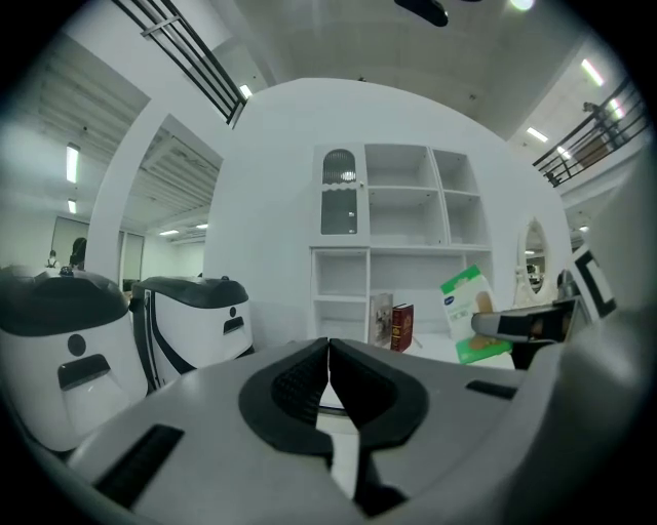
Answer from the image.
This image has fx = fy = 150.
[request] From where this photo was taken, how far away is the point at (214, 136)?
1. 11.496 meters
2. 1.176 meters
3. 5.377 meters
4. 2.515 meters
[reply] 2
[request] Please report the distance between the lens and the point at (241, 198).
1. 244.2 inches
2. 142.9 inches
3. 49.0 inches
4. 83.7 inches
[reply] 3
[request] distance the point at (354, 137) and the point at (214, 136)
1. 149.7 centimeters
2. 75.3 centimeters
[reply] 1
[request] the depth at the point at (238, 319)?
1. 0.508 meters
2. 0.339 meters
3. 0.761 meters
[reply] 3
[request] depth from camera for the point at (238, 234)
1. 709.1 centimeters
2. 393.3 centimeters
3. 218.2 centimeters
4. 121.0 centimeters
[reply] 4
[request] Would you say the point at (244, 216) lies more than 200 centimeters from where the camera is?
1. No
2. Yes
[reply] 1
